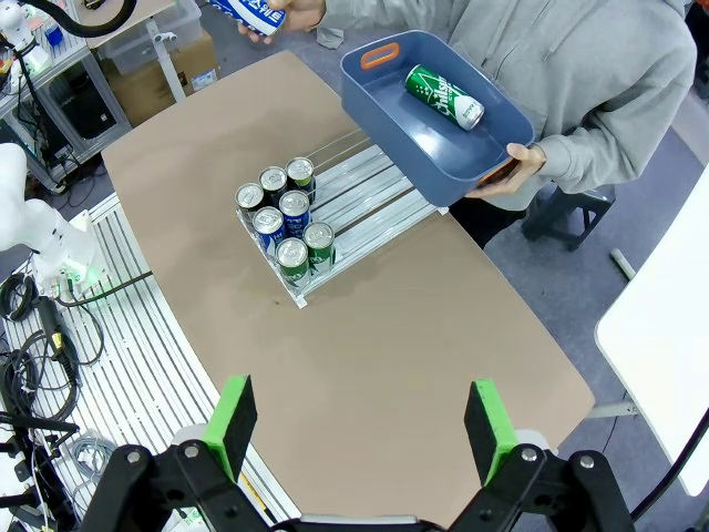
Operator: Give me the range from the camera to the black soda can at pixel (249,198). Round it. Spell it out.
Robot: sixty-nine centimetres
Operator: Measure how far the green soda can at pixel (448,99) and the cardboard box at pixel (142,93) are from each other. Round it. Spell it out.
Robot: one hundred eighty-six centimetres
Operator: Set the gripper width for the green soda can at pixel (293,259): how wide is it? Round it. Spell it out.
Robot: five centimetres
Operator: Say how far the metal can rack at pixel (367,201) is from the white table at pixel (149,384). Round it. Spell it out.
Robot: sixty-five centimetres
